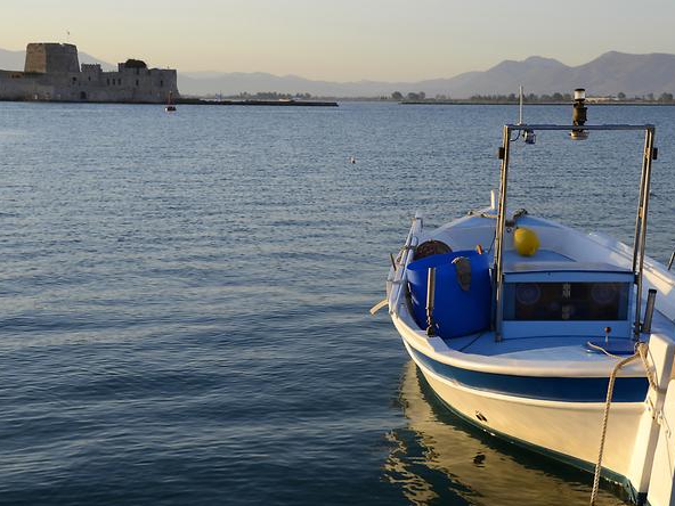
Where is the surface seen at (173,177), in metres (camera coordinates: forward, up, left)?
(56.86, 5.26, 11.30)

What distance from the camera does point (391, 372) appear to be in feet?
56.8

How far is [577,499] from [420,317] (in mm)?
4478

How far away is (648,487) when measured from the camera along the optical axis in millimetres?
10669

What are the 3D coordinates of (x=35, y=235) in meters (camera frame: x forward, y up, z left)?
(32.82, 0.69, 11.90)

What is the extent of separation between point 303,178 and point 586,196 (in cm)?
1977

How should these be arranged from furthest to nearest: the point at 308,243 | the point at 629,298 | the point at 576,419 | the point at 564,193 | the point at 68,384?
the point at 564,193 > the point at 308,243 > the point at 68,384 > the point at 629,298 > the point at 576,419

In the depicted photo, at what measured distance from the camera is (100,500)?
11799 millimetres

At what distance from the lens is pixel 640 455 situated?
1058cm

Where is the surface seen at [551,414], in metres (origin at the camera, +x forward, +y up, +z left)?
(11.37, -2.34, -3.10)

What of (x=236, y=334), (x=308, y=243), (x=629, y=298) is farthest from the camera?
(x=308, y=243)

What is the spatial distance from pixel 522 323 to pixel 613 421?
10.4ft

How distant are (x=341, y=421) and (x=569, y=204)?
1251 inches

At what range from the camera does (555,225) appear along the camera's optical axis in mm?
19635

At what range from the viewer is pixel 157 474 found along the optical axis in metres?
12.5

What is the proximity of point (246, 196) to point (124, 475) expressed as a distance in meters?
34.0

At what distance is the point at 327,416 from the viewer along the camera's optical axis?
14.9 metres

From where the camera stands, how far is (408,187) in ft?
168

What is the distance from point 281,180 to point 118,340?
36391mm

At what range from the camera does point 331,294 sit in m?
23.6

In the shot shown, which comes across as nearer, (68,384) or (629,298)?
(629,298)

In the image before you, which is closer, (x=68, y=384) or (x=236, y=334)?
(x=68, y=384)

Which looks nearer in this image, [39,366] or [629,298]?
[629,298]
